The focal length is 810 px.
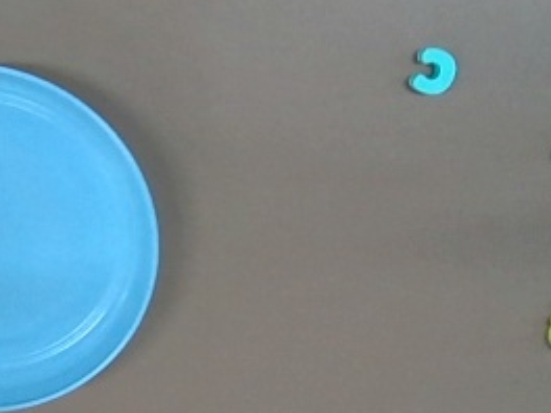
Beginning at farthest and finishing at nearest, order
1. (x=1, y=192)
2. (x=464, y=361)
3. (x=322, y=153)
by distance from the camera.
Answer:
(x=464, y=361)
(x=322, y=153)
(x=1, y=192)

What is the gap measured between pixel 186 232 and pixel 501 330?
20.5 cm

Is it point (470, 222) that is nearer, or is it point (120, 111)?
point (120, 111)

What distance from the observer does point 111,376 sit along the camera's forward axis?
1.575 ft

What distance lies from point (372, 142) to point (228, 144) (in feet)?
0.268

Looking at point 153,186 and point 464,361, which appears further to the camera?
point 464,361

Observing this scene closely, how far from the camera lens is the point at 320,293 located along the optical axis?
0.488 metres

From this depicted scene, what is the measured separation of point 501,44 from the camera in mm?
468

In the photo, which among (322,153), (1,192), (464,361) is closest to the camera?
(1,192)

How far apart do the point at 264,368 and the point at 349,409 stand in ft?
0.206

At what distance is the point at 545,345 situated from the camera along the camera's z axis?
0.523 meters

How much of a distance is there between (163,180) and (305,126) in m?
0.085

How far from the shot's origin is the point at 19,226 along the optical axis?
1.453 feet

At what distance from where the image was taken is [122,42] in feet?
1.413

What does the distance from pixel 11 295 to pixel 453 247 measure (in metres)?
0.261

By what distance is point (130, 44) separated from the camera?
432 mm

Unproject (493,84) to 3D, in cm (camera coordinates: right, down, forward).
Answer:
(12.0, -6.8, 47.3)

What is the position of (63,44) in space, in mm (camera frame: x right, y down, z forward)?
(-114, -87, 425)

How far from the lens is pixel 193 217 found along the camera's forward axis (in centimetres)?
46.3

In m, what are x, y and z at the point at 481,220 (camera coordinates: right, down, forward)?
(0.118, 0.008, 0.493)

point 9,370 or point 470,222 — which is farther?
point 470,222

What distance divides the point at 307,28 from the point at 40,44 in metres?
0.144

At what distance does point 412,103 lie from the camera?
1.534 feet
